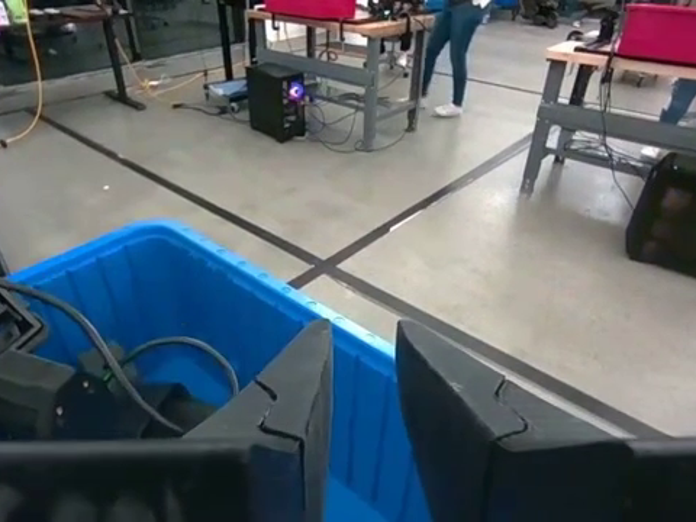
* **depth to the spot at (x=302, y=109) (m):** 3.53
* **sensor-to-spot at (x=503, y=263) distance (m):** 2.33
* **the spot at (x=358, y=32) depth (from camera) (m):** 3.05
